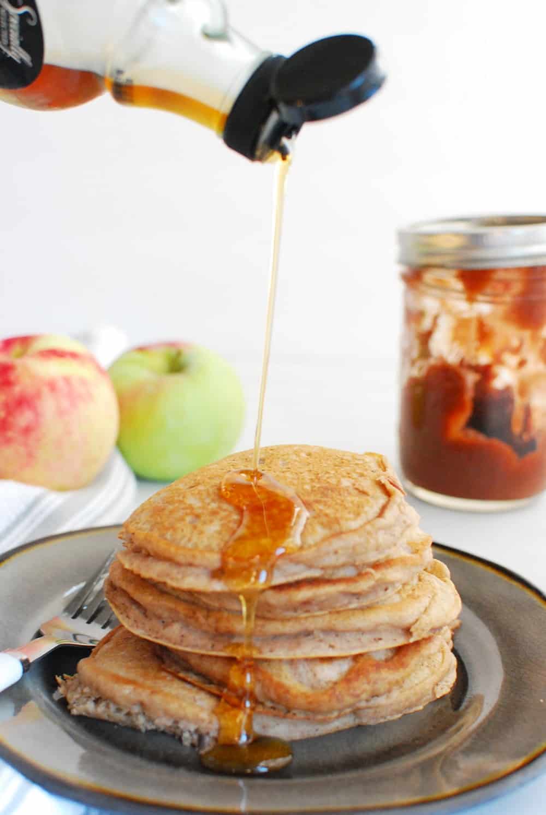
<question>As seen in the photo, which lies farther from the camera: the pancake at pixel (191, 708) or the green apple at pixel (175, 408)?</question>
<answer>The green apple</answer>
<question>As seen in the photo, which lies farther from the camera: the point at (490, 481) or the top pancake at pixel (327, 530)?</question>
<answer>The point at (490, 481)</answer>
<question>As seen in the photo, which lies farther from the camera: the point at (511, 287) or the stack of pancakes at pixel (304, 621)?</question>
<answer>The point at (511, 287)</answer>
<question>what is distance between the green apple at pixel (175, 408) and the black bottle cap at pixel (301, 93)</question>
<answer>259 mm</answer>
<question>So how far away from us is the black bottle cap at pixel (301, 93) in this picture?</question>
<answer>357 mm</answer>
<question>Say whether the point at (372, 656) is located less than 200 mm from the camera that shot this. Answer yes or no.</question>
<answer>No</answer>
